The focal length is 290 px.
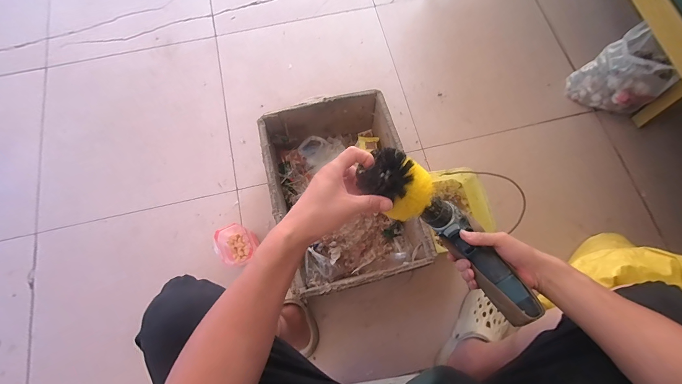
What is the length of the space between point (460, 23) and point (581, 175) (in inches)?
26.06

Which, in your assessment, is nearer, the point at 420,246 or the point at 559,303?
the point at 559,303

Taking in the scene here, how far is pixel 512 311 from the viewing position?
1.333ft

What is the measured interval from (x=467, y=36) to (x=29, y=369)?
1626 mm

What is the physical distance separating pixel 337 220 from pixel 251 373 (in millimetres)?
185

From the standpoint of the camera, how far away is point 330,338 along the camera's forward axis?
78.3cm

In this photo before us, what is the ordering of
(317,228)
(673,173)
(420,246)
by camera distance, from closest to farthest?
(317,228) < (420,246) < (673,173)

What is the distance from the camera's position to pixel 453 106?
37.39 inches

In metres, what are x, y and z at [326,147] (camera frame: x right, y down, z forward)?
(-0.039, -0.120, 0.791)

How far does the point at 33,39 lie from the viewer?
1014 mm

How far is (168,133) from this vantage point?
3.066ft

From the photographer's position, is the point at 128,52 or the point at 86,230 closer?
the point at 86,230

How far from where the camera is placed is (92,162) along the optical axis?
887 mm

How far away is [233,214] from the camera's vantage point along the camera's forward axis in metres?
0.854

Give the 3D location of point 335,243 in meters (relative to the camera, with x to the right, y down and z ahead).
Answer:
(-0.013, 0.133, 0.754)

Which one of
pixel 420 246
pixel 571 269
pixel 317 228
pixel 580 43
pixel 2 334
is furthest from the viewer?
pixel 580 43

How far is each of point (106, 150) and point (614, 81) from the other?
1.505 metres

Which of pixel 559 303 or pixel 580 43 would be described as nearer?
pixel 559 303

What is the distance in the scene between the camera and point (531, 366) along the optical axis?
0.436 meters

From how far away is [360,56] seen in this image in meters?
1.010

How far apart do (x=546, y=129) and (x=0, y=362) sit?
163.4 cm

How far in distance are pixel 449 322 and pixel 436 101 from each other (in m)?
0.669

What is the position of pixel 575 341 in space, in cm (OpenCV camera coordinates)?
(33.8, 21.6, 42.0)
